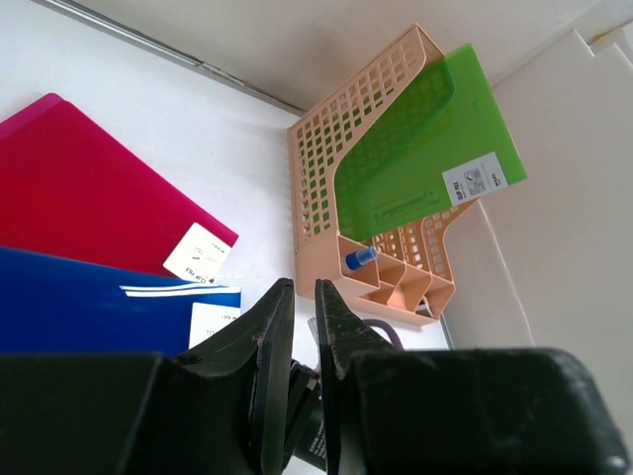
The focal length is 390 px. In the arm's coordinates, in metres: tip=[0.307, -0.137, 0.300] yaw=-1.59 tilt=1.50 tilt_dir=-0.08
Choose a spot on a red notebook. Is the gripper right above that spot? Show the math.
Red notebook: pixel (80, 200)
Where the gripper would land: (92, 394)
Gap right in the picture ≈ -0.061 m
Gap up in the picture ≈ 0.173 m
Picture right, in the arm's axes = (cos(yaw), sin(yaw)) = (cos(-1.59), sin(-1.59)) = (-0.019, -1.000)
Picture up, in the arm's axes = (-sin(yaw), cos(yaw)) = (1.000, -0.019)
Move = gap right × picture right + gap up × picture up = -0.061 × (-0.019, -1.000) + 0.173 × (1.000, -0.019) = (0.174, 0.058) m
Target = tip + move = (0.307, -0.137) + (0.174, 0.058) = (0.481, -0.079) m
Distance to move = √(0.174² + 0.058²) = 0.183 m
Lined up (within 0.02 m)? 0.183 ≥ 0.02, so no
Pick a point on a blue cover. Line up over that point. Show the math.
Blue cover: pixel (62, 306)
Where the gripper would land: (92, 394)
Gap right in the picture ≈ -0.042 m
Gap up in the picture ≈ 0.066 m
Picture right, in the arm's axes = (cos(yaw), sin(yaw)) = (cos(-1.59), sin(-1.59)) = (-0.019, -1.000)
Picture up, in the arm's axes = (-sin(yaw), cos(yaw)) = (1.000, -0.019)
Move = gap right × picture right + gap up × picture up = -0.042 × (-0.019, -1.000) + 0.066 × (1.000, -0.019) = (0.067, 0.041) m
Target = tip + move = (0.307, -0.137) + (0.067, 0.041) = (0.374, -0.096) m
Distance to move = √(0.067² + 0.041²) = 0.079 m
Lined up to begin with (within 0.02 m)? 0.079 ≥ 0.02, so no
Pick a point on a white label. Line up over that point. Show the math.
White label: pixel (480, 177)
Where the gripper would land: (92, 394)
Gap right in the picture ≈ 0.313 m
Gap up in the picture ≈ 0.276 m
Picture right, in the arm's axes = (cos(yaw), sin(yaw)) = (cos(-1.59), sin(-1.59)) = (-0.019, -1.000)
Picture up, in the arm's axes = (-sin(yaw), cos(yaw)) = (1.000, -0.019)
Move = gap right × picture right + gap up × picture up = 0.313 × (-0.019, -1.000) + 0.276 × (1.000, -0.019) = (0.270, -0.318) m
Target = tip + move = (0.307, -0.137) + (0.270, -0.318) = (0.577, -0.455) m
Distance to move = √(0.270² + (-0.318)²) = 0.417 m
Lined up to begin with (within 0.02 m)? 0.417 ≥ 0.02, so no
